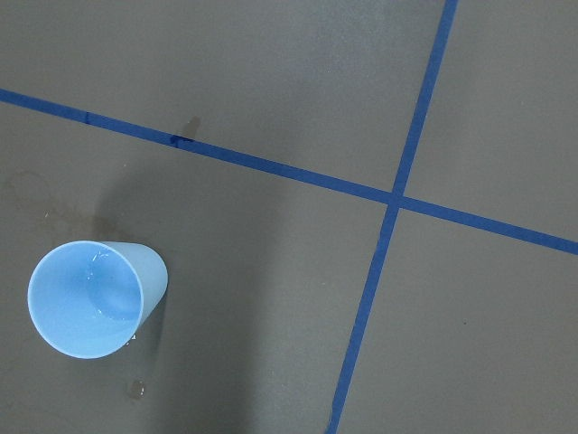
The camera depth at the spot at pixel (444, 238) is 13.4 inches.
The picture puts the spot at pixel (209, 341) at a depth of 13.8 inches.
The spot at pixel (71, 73) has a depth from the camera of 13.6 inches.
Straight-line distance, the spot at pixel (280, 48) to the spot at pixel (444, 238): 8.1 inches.
The spot at pixel (39, 84) appears at a camera distance of 13.6 inches.
Between the spot at pixel (135, 117) and the spot at pixel (209, 341), the distance is 7.8 inches.
The spot at pixel (71, 73) and the spot at pixel (39, 84) are 1.2 inches apart.
The spot at pixel (170, 275) appears at a camera distance of 13.8 inches.
